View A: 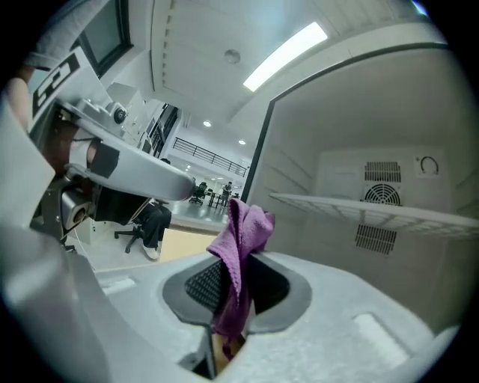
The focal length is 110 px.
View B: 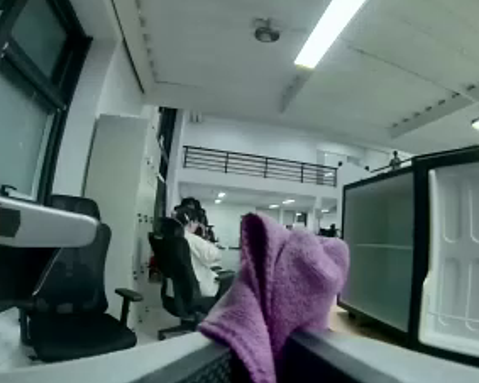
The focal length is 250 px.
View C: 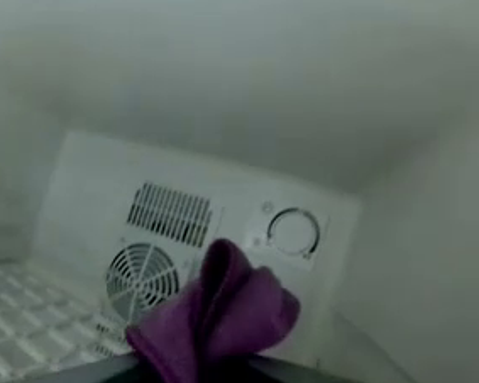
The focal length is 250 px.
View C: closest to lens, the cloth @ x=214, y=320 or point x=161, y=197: cloth @ x=214, y=320
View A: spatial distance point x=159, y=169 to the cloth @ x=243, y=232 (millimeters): 81
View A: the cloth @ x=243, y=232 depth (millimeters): 93
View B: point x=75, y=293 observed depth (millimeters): 1260
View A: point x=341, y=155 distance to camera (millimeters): 241
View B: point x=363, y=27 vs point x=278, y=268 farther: point x=363, y=27
